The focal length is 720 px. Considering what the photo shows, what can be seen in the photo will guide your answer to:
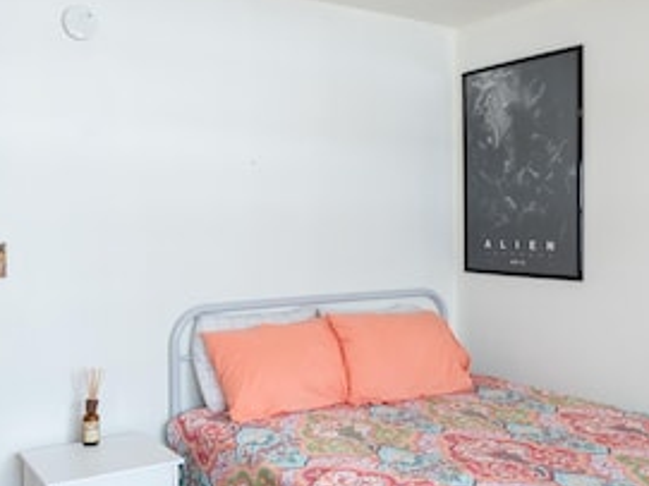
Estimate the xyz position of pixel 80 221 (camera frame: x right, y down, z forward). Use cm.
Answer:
(-95, -8, 273)

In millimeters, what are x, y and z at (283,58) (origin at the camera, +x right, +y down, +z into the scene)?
(-189, -849, 3265)

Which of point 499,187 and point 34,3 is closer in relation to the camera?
point 34,3

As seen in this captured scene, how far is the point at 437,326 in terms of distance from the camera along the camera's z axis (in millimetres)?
3296

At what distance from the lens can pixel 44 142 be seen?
2645mm

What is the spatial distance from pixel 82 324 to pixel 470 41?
2.42 m

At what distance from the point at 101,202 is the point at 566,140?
6.81 ft

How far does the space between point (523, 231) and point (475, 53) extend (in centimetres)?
97

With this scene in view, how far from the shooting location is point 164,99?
2.93 meters

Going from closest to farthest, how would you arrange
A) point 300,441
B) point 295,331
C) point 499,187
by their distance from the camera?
point 300,441, point 295,331, point 499,187

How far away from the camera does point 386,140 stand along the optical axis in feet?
11.9

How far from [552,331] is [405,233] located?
846 millimetres

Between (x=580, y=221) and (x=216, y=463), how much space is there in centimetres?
191

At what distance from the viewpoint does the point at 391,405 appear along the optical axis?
292 centimetres

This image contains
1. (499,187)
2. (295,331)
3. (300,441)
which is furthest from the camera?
(499,187)

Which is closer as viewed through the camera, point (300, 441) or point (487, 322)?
point (300, 441)

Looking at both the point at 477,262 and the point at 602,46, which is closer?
the point at 602,46

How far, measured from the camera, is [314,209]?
338 cm

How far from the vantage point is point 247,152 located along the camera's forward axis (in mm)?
3170

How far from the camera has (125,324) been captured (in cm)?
284

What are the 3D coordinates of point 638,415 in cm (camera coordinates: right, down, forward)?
(120, 66, 282)

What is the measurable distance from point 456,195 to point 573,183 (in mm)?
720

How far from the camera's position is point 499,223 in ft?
11.9
